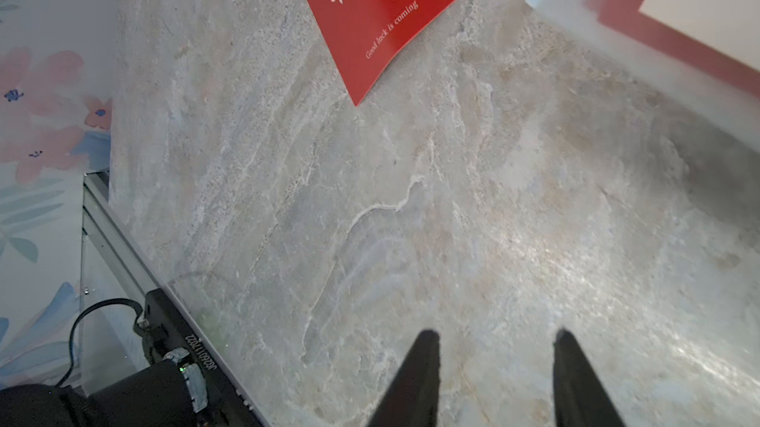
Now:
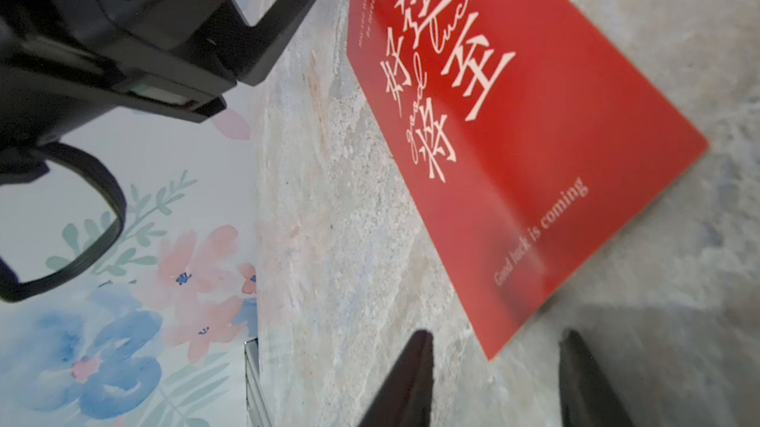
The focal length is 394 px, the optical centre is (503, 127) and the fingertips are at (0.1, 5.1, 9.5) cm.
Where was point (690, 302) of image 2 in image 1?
[450, 55]
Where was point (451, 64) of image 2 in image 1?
out of view
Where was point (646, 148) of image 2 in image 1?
out of view
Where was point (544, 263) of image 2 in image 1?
[393, 45]
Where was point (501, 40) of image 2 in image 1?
out of view
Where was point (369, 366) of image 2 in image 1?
[259, 141]
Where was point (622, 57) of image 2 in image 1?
out of view
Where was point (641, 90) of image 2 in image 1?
out of view
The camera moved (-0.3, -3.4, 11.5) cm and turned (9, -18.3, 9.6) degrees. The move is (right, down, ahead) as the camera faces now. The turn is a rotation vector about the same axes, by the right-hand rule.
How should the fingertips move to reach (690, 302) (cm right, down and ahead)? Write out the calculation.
Same point in image 1: (450, 55)
Lens distortion: small, but non-square pixels can throw off triangulation
Depth ~ 7.6 cm
Right of the camera ~ 3.6 cm
Down from the camera ~ 3.2 cm
From the fingertips = (right, down, depth) - fingertips = (3.6, 3.2, 7.6) - (0.1, 5.1, 9.5) = (3.5, -1.9, -1.9) cm
Between the fingers? no
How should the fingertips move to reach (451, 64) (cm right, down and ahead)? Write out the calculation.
Same point in image 1: out of view, so can't triangulate
Depth ~ 12.6 cm
Right of the camera = (x - centre x) * depth / focal length = (451 - 503) * 12.6 / 394 = -1.7 cm
Down from the camera = (y - centre y) * depth / focal length = (64 - 127) * 12.6 / 394 = -2.0 cm
From the fingertips = (right, down, depth) - fingertips = (-1.7, -2.0, 12.6) - (0.1, 5.1, 9.5) = (-1.8, -7.1, 3.1) cm
Between the fingers? no
